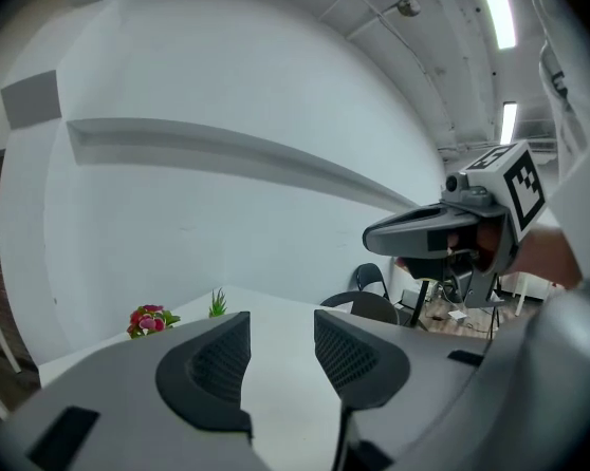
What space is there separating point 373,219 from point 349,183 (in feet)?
1.578

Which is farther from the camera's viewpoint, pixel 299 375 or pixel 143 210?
pixel 143 210

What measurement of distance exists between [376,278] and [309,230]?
90.0 cm

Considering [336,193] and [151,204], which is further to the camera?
[336,193]

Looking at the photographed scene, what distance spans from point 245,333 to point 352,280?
4.666ft

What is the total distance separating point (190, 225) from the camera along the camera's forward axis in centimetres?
63.8

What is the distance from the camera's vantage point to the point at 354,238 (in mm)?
1302

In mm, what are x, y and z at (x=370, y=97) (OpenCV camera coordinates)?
(709, -1260, 1130)

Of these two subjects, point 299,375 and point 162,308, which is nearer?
point 162,308

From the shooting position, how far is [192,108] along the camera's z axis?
459mm

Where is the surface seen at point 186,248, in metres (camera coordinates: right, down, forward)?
(-0.493, 0.060, 0.636)

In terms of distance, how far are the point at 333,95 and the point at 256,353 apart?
140.8 centimetres

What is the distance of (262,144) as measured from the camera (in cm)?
68.7

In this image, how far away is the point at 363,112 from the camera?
1.058 m

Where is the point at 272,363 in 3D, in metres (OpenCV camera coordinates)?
(-0.052, 0.316, 0.326)

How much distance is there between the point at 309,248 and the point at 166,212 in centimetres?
81.9

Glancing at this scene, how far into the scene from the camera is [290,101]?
69.9cm

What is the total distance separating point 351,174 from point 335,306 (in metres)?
0.937

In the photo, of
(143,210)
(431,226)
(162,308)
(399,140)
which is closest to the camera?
(431,226)

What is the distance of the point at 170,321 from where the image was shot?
0.260 metres

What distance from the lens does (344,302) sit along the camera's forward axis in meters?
1.072

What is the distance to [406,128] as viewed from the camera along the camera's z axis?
161.6 cm

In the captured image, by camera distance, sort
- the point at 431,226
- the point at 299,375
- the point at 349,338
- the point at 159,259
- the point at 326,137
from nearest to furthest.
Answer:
1. the point at 349,338
2. the point at 431,226
3. the point at 299,375
4. the point at 159,259
5. the point at 326,137
